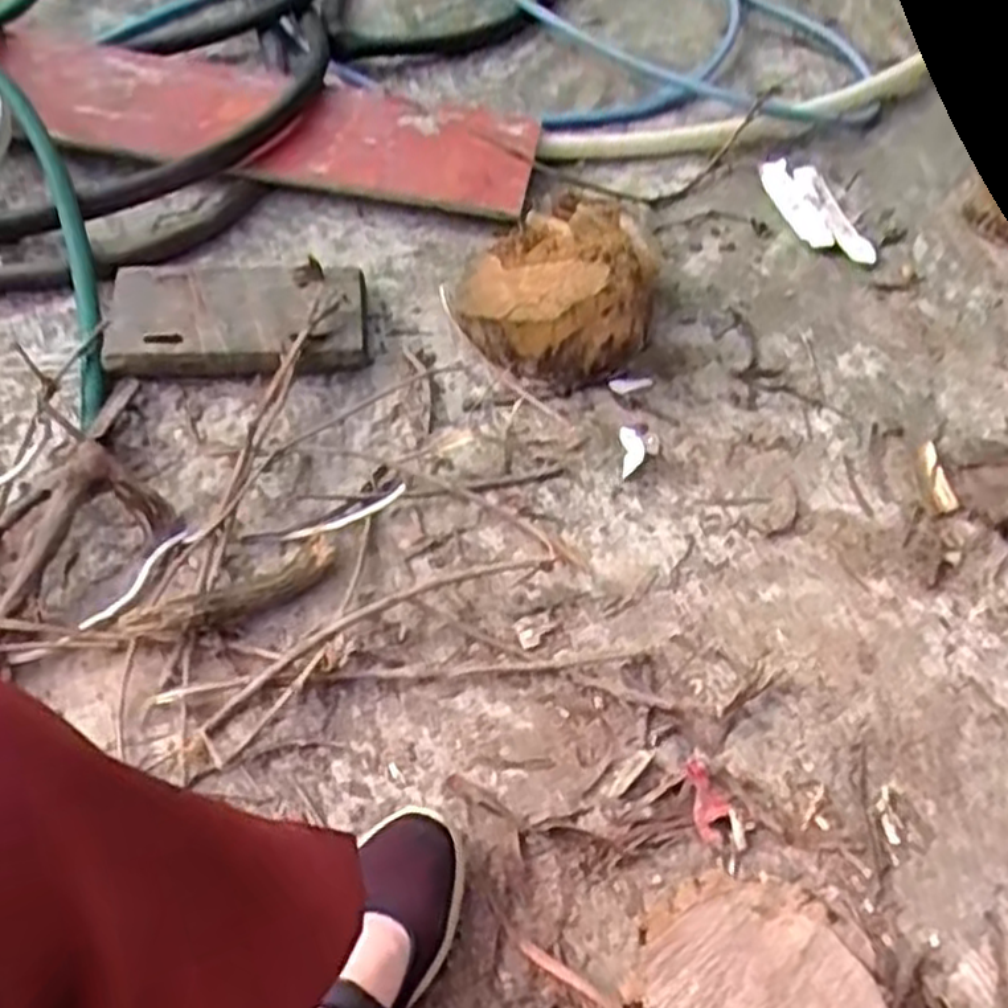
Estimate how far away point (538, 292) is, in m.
0.94
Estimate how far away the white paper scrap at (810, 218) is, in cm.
118.1
